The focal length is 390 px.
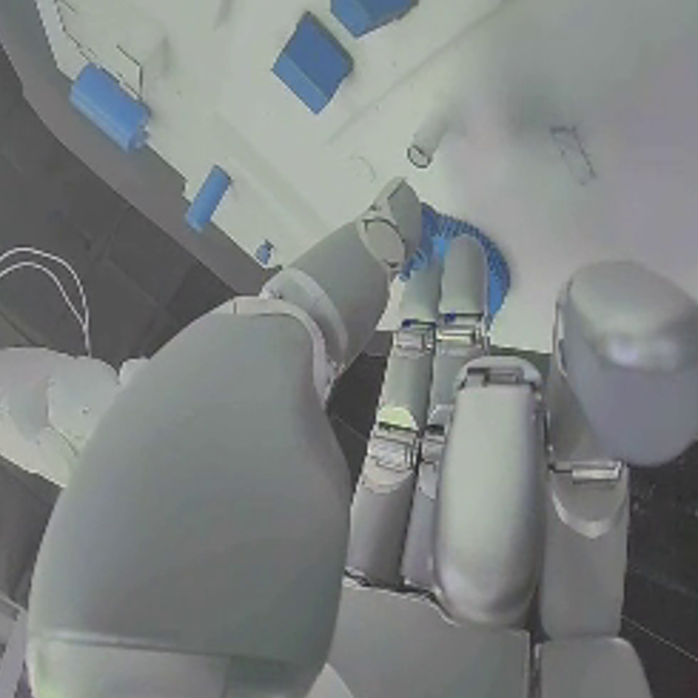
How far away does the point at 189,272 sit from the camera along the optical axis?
118.7 cm

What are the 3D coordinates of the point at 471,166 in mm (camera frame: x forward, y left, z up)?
(142, -48, 57)

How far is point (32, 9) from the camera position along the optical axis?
0.719 feet

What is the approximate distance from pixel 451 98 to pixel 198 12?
0.116 m

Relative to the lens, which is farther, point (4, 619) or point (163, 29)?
point (4, 619)

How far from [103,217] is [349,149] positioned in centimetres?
131.9

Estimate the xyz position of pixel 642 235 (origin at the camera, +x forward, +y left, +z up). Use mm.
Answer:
(115, -106, 33)

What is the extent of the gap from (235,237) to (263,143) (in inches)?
6.22

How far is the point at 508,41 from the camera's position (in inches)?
3.75

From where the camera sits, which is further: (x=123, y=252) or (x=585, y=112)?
(x=123, y=252)

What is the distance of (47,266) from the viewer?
3.321 ft

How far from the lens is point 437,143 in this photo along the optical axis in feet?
0.443

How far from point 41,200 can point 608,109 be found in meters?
1.501

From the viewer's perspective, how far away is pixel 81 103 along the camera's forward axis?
0.239 metres

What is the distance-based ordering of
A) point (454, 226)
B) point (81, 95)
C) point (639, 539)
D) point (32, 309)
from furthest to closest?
point (32, 309) > point (639, 539) > point (81, 95) > point (454, 226)

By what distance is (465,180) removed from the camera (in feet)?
0.489

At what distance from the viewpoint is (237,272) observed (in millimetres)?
600

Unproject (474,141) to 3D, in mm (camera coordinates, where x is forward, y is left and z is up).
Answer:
(132, -47, 61)

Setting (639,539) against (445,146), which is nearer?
(445,146)

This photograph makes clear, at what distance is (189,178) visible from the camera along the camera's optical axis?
32.5 cm

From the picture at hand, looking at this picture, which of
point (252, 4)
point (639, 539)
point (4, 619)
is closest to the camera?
point (252, 4)

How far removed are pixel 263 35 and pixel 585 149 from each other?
127 millimetres

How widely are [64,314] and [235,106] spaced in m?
1.207
